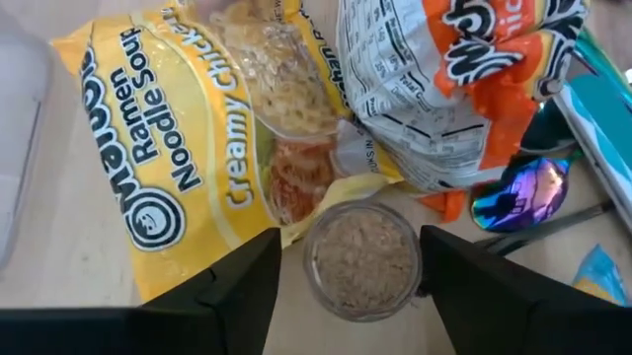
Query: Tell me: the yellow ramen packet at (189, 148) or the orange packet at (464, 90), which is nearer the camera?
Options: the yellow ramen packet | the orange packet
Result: the orange packet
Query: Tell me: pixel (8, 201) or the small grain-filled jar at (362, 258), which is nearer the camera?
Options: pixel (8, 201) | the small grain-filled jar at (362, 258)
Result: the small grain-filled jar at (362, 258)
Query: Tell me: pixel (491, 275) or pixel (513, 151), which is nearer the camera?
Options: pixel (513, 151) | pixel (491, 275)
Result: pixel (491, 275)
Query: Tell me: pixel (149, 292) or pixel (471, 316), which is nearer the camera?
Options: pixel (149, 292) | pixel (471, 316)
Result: pixel (471, 316)
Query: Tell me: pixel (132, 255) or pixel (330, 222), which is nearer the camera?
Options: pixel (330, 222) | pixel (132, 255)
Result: pixel (330, 222)
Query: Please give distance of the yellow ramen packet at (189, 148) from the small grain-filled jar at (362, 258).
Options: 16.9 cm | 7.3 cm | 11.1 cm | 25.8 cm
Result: 7.3 cm
